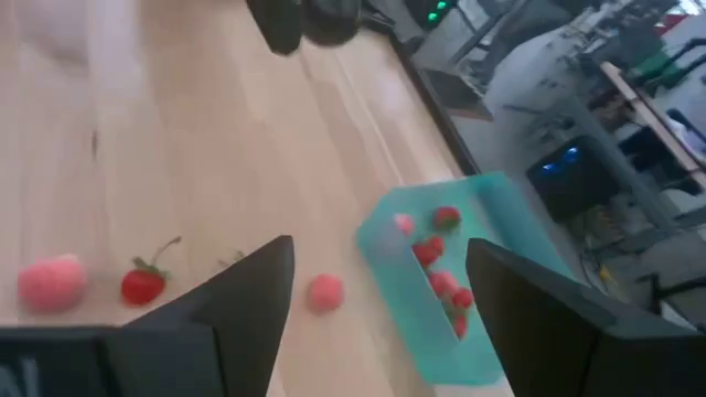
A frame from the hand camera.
(1) To get my fingers lined up with the red strawberry near (447, 216), which way and how far do I move sideways? Answer in millimeters. Number only. Positive means left.
Solution: -106
(2) To get my fingers lined up with the pink fruit near (52, 280), which way and how far do I move sideways? Answer in millimeters. Number only. Count left as positive.
Solution: 185
(3) What vertical correction in the tool frame aligns the tool tip with the pink fruit near (52, 280)? Answer in millimeters. Number only. Count down as positive.
Solution: 61
(4) Would the hand remain short of the red strawberry near (447, 216) following a 200 mm forward move along its axis?
Solution: Yes.
(5) How much farther forward along the tool axis is the pink fruit near (52, 280) than the fingertips? Answer in millimeters. Number only.
Solution: 79
